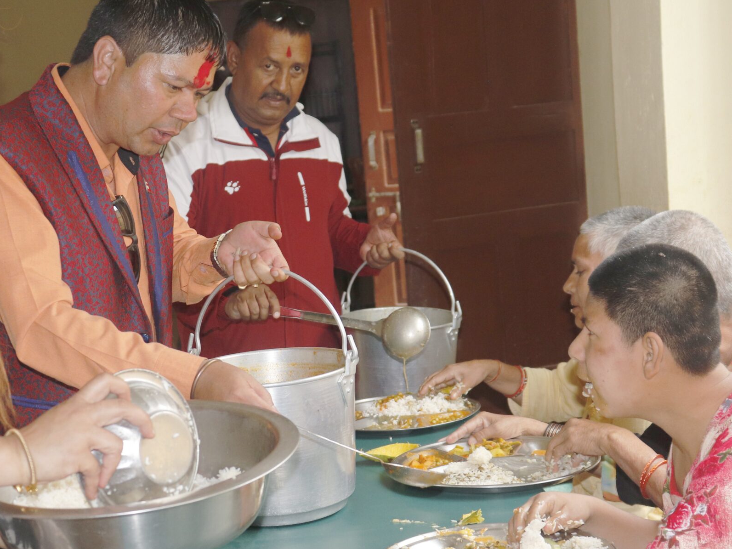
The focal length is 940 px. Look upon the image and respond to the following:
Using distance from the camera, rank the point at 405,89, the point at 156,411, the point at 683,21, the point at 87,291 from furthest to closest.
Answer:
the point at 405,89, the point at 683,21, the point at 87,291, the point at 156,411

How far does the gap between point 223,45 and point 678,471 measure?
1.30m

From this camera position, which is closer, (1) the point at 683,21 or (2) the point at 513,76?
(1) the point at 683,21

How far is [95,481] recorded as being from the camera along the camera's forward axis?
108 cm

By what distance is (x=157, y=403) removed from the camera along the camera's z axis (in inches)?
50.5

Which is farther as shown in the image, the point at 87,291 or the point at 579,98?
the point at 579,98

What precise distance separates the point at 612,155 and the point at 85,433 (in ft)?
10.6

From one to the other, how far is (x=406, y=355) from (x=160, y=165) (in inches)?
32.8

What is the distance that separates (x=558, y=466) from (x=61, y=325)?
3.52 ft

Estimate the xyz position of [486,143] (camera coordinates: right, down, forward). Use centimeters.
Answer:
(59, -64, 463)

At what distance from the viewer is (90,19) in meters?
2.02

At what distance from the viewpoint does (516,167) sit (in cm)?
468

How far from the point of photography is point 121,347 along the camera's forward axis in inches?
66.8

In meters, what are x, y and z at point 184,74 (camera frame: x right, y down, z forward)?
(-0.38, -0.42, 1.98)

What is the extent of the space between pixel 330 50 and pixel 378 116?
2.66 m

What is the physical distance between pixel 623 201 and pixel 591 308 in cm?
193

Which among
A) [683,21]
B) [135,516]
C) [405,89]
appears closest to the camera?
[135,516]

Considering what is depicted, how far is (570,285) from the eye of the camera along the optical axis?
8.52ft

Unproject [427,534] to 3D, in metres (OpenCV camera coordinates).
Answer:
(0.11, 0.47, 1.67)

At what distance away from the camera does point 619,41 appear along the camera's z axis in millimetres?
3413

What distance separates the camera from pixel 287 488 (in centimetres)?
177

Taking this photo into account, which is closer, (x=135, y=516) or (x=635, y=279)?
(x=135, y=516)

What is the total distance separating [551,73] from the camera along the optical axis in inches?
180
